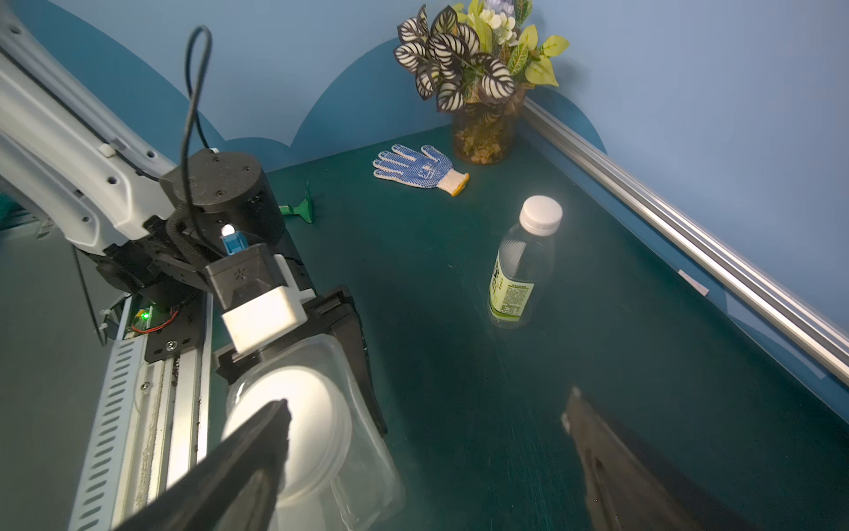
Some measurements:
So in this frame, is the gripper off to the right or the left of the white cap at (541,214)?
Left.
Which sideways direction is away from the slim bottle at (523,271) for the gripper, left or right?
Left.
